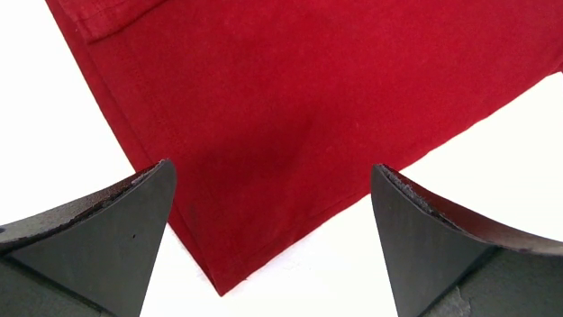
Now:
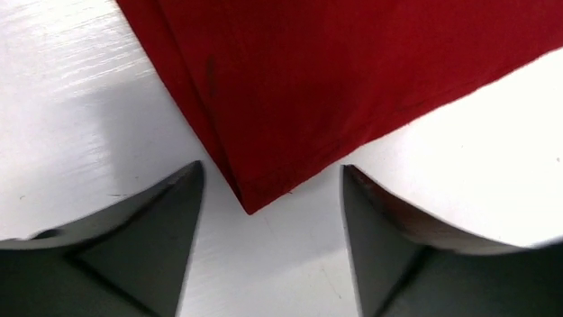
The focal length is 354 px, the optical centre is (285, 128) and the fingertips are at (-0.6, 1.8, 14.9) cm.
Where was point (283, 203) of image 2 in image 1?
[244, 287]
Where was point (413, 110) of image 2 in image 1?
[319, 218]
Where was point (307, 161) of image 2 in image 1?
[254, 258]
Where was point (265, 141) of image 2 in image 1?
[225, 246]
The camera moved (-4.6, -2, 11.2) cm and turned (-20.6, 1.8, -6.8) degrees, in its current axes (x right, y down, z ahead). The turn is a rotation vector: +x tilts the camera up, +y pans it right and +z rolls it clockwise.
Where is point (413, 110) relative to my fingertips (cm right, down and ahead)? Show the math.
Match in image 1: (319, 218)
Lens distortion: small
Corrected for the turn = (319, 218) rotated by (20.6, -1.8, 6.8) degrees = (304, 92)
Parallax in x = 304 − 413 = -109 px
Pixels from centre = 304 − 285 = 19 px
Depth = (focal length × move right − pixels from centre × move ahead) / parallax = (354 × (-4.6) − 19 × 11.2) / (-109) = (-1628.4 − 212.8) / (-109) = -1841.2 / (-109) = 16.9 cm
Right of the camera = (x − centre x) × depth / focal length = (413 − 285) × 16.9 / 354 = 6.1 cm
Down from the camera = (y − centre y) × depth / focal length = (110 − 128) × 16.9 / 354 = -0.9 cm
Offset = (right, down, depth) − fingertips = (6.1, -0.9, 16.9) − (-0.6, 1.8, 14.9) = (6.7, -2.7, 2.0) cm
Would closing now pinch that exact spot? no
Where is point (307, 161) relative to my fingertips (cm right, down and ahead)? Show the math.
Match in image 1: (254, 258)
Lens distortion: small
Corrected for the turn = (254, 258) rotated by (20.6, -1.8, 6.8) degrees = (238, 121)
Parallax in x = 238 − 307 = -69 px
Pixels from centre = 238 − 285 = -47 px
Depth = (focal length × move right − pixels from centre × move ahead) / parallax = (354 × (-4.6) − (-47) × 11.2) / (-69) = (-1628.4 − (-526.4)) / (-69) = -1102 / (-69) = 16.0 cm
Right of the camera = (x − centre x) × depth / focal length = (307 − 285) × 16.0 / 354 = 1.0 cm
Down from the camera = (y − centre y) × depth / focal length = (161 − 128) × 16.0 / 354 = 1.5 cm
Offset = (right, down, depth) − fingertips = (1.0, 1.5, 16.0) − (-0.6, 1.8, 14.9) = (1.6, -0.3, 1.1) cm
Would closing now pinch that exact spot? maybe
